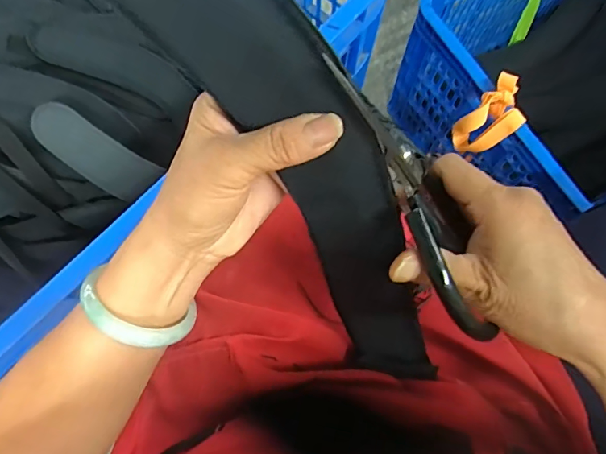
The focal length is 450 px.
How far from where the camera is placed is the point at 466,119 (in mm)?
592

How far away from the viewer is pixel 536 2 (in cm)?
81.4

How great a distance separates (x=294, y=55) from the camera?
0.668 feet

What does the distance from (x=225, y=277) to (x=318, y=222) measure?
145 mm

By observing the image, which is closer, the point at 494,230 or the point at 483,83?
the point at 494,230

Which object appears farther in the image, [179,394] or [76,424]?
[179,394]

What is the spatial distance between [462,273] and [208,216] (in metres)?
0.14

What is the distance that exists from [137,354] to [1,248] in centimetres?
55.2

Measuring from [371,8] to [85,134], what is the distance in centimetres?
42.9

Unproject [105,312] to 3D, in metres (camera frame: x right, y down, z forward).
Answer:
(-0.113, 0.049, 0.260)

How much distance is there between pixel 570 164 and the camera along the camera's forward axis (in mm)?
794

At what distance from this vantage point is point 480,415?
0.34m

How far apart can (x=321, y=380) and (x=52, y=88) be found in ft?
1.91

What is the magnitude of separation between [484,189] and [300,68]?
0.384 feet

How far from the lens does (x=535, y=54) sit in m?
0.86

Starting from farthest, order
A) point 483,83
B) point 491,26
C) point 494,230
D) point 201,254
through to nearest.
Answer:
point 491,26 → point 483,83 → point 201,254 → point 494,230

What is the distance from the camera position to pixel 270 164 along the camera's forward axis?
221 mm

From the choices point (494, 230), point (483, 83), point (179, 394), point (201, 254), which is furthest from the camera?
point (483, 83)

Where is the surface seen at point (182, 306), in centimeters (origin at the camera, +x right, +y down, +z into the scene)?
(-7.6, 5.0, 28.5)

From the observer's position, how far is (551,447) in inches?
14.10

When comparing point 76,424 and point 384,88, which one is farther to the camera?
point 384,88

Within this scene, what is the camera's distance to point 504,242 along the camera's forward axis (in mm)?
231

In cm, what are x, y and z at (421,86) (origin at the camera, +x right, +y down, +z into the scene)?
(20.6, -24.4, 78.6)
